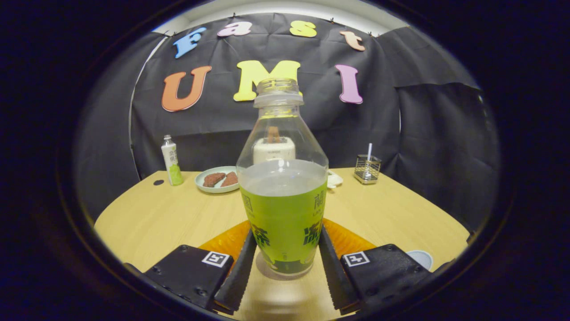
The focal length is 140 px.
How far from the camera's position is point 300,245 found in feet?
0.307

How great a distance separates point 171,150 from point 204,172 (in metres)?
0.171

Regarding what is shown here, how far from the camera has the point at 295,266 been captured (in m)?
0.105

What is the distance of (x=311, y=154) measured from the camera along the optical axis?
0.091 metres

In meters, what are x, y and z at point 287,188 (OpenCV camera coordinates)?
(-0.001, 0.016, 0.080)

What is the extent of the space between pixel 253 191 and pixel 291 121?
0.058 meters

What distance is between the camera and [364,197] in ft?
1.293

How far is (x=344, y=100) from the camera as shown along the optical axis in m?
0.626

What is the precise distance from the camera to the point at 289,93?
3.50 inches

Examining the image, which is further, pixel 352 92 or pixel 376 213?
pixel 352 92

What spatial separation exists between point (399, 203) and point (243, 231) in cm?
44.8

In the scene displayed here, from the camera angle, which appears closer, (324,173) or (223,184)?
(324,173)

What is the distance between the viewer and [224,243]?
0.086m

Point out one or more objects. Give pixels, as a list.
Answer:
- table [169, 214]

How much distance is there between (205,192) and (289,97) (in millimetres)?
445

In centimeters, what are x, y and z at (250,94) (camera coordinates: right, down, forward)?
(-17.2, -35.7, 55.9)

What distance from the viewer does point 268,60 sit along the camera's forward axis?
0.531m

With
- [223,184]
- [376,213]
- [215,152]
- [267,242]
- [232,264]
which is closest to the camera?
[232,264]
